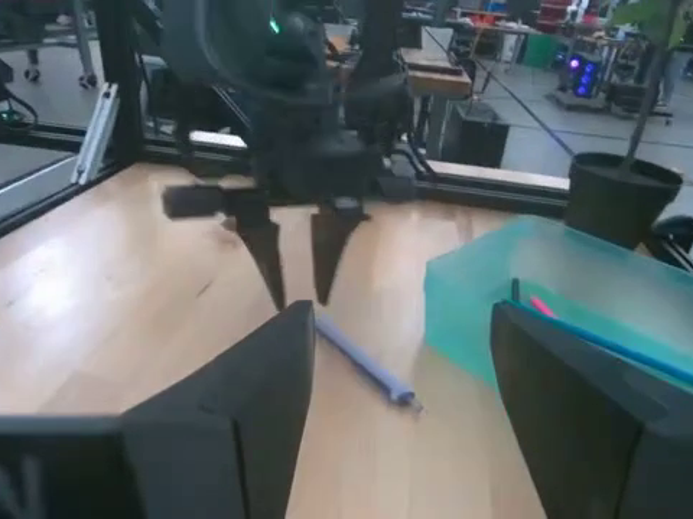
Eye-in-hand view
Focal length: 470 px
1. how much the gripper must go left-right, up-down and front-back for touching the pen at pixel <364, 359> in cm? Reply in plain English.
Estimate: 0.5 centimeters to the left, 14.0 centimeters down and 20.8 centimeters forward.
